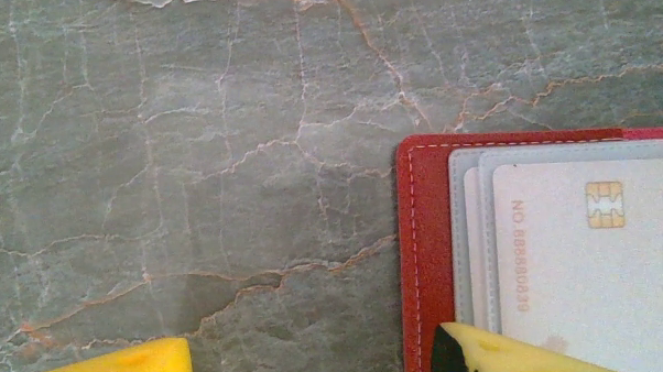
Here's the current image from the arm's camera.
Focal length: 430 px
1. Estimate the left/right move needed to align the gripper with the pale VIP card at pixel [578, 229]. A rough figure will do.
Right by 7 centimeters.
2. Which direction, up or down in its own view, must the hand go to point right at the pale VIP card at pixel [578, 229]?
Up.
